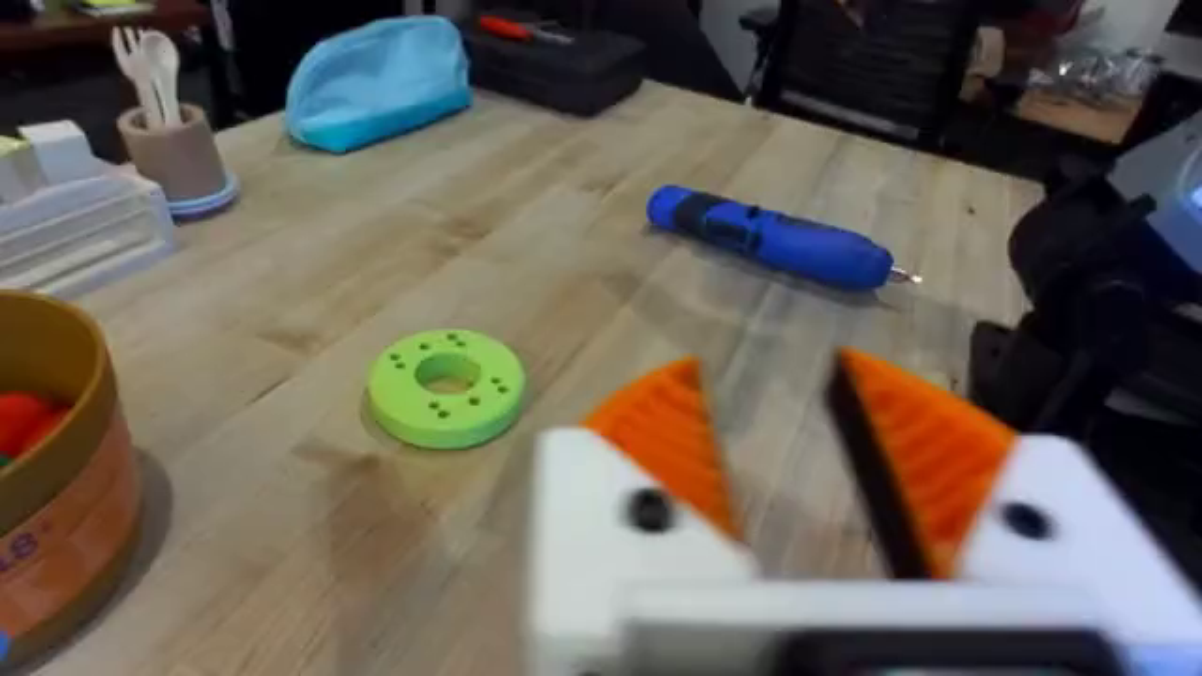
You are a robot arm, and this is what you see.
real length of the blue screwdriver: 241 mm
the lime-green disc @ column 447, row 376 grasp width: 85 mm
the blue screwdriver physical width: 44 mm
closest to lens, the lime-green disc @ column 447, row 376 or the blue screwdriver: the lime-green disc
